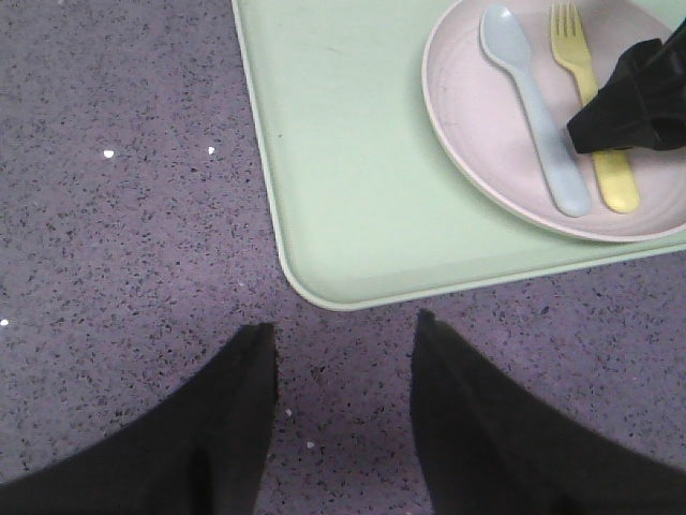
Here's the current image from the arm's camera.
(1) How far off is the point at (232, 134) from whoever took this picture?
Options: 320 millimetres | 660 millimetres
Solution: 320 millimetres
(2) what depth is the point at (139, 381) at
Options: 75 millimetres | 138 millimetres | 254 millimetres | 469 millimetres
Solution: 254 millimetres
(3) How far would I have to move to get from the point at (408, 499) to the point at (535, 493) in a straight line?
Options: 63 millimetres | 206 millimetres | 114 millimetres
Solution: 206 millimetres
(4) Guess how far the point at (17, 57) is from the lens.
Options: 157 millimetres | 326 millimetres
Solution: 326 millimetres
